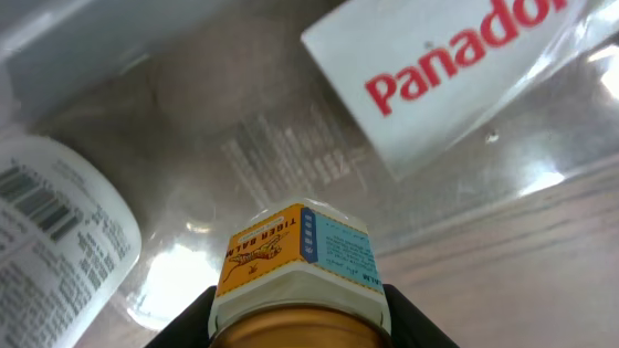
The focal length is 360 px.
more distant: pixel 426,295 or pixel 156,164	pixel 426,295
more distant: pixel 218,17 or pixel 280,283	pixel 218,17
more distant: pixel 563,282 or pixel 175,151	pixel 563,282
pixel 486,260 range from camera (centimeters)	15.7
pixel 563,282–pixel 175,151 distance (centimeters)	17.7
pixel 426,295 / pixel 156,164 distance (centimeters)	13.1
